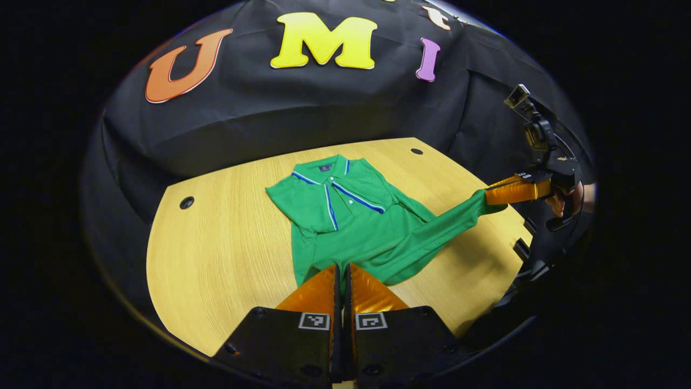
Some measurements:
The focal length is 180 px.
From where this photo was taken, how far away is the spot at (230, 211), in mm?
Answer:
310
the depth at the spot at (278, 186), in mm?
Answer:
375
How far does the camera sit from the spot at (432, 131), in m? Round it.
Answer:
0.75
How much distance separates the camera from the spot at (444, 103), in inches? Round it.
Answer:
25
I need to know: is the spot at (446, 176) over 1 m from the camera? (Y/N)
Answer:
N
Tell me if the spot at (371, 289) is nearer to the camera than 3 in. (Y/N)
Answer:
N
